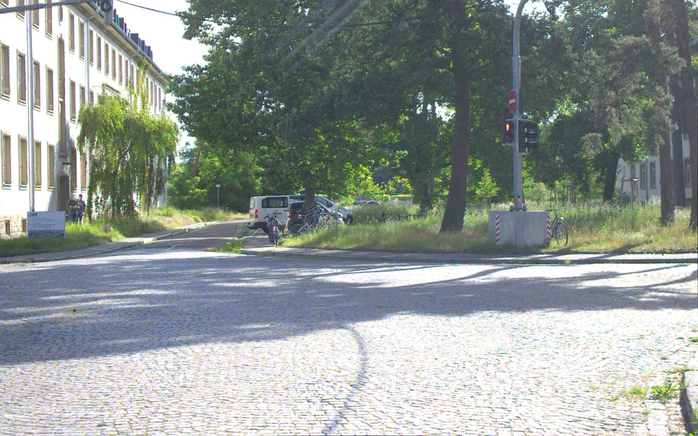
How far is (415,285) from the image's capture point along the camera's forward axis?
21.8 m

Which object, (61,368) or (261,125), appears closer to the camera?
(61,368)

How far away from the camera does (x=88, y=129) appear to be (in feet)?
212

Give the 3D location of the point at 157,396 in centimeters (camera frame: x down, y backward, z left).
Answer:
(140, -954, 145)

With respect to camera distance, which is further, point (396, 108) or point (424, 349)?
point (396, 108)

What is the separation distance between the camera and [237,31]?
56.1 metres

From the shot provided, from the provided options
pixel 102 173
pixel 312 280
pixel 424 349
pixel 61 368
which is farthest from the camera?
pixel 102 173

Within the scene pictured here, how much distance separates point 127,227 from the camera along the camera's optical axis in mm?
52389

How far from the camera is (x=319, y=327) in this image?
1468 cm

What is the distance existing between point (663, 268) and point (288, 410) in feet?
58.1

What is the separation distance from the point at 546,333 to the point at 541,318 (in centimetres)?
193

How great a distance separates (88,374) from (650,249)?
2250 centimetres

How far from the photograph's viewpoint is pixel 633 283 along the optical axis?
71.3 feet

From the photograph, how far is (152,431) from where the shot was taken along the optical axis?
8.13 metres

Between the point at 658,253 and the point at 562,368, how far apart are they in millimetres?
20404

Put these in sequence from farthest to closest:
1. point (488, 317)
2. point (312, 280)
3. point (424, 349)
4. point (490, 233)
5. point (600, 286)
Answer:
point (490, 233)
point (312, 280)
point (600, 286)
point (488, 317)
point (424, 349)

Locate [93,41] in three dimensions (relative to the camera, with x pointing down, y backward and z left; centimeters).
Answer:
(-914, -6673, 1357)

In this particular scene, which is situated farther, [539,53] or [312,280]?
[539,53]

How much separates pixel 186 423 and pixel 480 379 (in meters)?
3.10

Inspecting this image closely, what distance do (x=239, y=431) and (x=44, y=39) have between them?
4800cm

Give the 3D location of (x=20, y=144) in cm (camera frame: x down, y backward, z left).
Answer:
(-273, -4918, 1288)

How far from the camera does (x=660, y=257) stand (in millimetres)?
29807

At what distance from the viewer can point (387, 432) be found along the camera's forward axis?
813 centimetres
